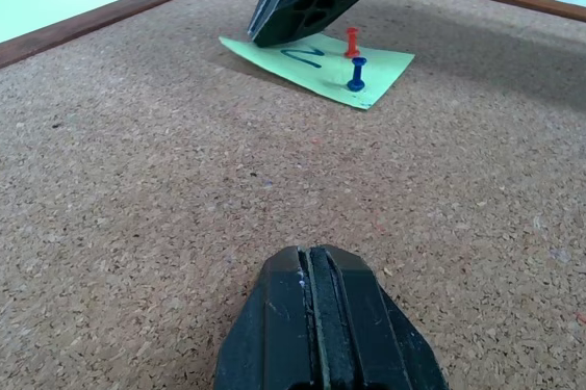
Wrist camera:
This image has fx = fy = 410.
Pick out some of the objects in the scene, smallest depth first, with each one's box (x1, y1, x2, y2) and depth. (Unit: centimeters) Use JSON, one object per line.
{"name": "blue push pin", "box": [347, 57, 366, 92], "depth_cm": 17.2}
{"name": "green sticky note", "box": [220, 34, 414, 109], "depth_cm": 18.7}
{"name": "red push pin", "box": [345, 27, 360, 58], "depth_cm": 19.2}

